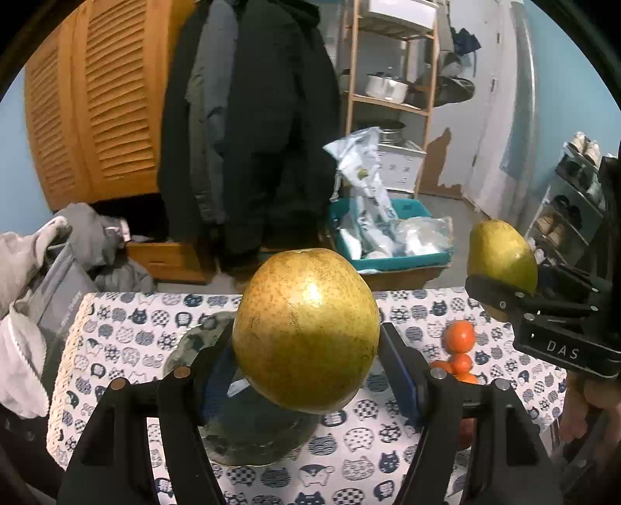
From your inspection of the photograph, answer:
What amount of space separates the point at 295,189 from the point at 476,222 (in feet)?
5.184

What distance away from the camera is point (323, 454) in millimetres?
245

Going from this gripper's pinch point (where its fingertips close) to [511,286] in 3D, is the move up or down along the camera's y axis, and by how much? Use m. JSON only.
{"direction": "up", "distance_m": 0.019}

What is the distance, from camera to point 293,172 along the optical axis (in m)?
0.603

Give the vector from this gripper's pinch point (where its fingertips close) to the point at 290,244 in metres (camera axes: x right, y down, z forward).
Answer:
(-0.069, -0.099, 0.772)

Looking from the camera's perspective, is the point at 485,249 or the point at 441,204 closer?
the point at 485,249

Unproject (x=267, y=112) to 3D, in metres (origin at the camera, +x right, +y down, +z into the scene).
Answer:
(-0.088, -0.316, 0.427)

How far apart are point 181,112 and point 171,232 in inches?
13.04

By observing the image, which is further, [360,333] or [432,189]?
[432,189]

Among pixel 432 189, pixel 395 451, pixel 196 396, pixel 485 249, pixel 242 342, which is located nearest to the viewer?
pixel 196 396

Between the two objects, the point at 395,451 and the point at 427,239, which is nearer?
the point at 395,451

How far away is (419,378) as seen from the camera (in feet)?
0.223

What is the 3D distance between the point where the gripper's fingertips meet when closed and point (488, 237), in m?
0.141

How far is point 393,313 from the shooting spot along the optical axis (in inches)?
16.74

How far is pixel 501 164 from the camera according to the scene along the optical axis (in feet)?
4.073

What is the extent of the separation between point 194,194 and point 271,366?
57.5 centimetres

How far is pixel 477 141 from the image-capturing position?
4.421 ft

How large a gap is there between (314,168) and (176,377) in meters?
0.572

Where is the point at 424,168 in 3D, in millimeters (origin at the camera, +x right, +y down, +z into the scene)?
(869, -705, 1542)

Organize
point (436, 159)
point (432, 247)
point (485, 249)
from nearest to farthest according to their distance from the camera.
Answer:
point (485, 249) < point (432, 247) < point (436, 159)

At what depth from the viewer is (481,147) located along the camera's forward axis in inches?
53.42

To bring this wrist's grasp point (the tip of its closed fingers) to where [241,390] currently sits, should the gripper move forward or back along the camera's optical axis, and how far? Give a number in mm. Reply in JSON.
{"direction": "forward", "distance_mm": 189}

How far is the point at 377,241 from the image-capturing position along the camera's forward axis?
620 millimetres

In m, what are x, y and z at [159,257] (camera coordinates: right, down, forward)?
(-0.566, -0.016, 0.776)

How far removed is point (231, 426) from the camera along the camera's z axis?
27.3cm

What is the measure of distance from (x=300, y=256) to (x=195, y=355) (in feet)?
1.172

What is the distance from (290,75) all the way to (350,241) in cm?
46.0
